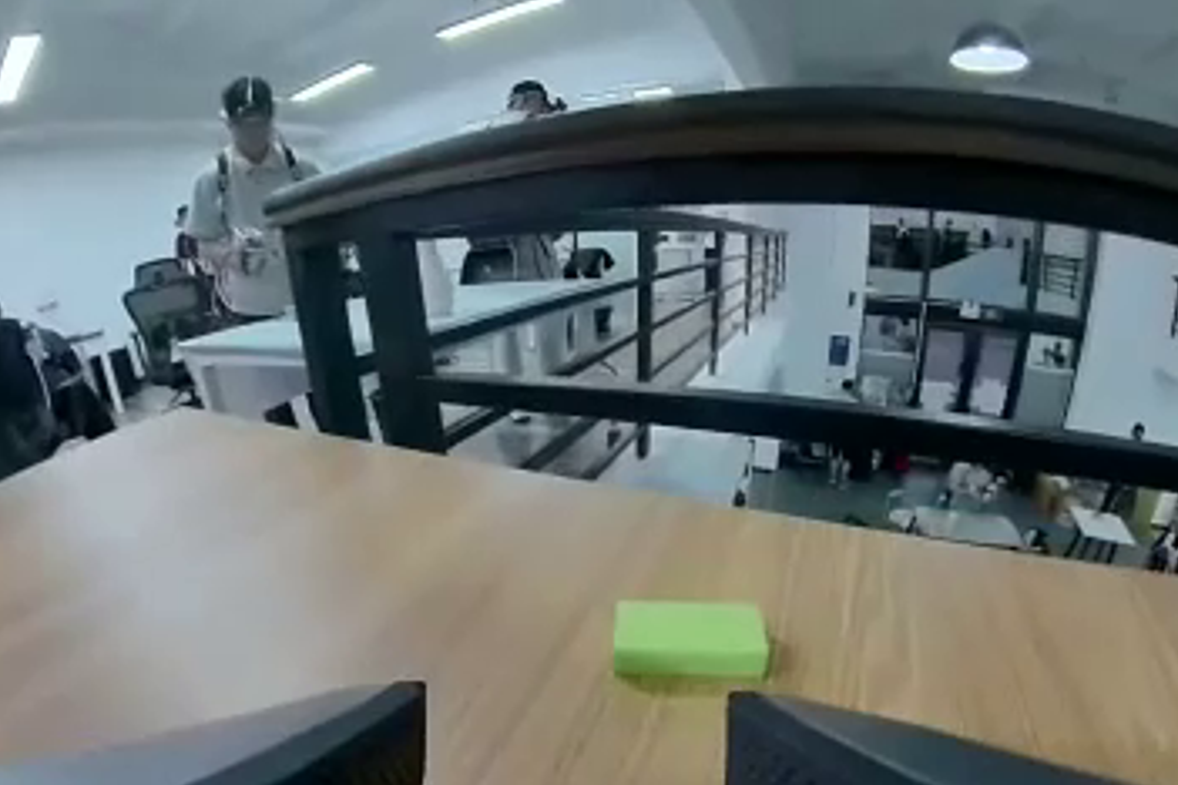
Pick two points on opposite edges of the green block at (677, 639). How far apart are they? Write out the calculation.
Physical size: about 6.3 cm
Edges: (615, 639), (766, 639)
Size in pixels = 766 - 615 = 151 px
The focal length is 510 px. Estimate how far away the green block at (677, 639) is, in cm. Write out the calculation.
Depth = focal length * physical size / size in pixels = 510 * 6.3 / 151 = 21.3 cm
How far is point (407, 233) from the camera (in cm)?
50.6
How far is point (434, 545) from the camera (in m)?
0.30
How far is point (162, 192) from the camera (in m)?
4.14
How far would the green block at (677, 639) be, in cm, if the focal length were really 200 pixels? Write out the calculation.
Depth = focal length * physical size / size in pixels = 200 * 6.3 / 151 = 8.3 cm
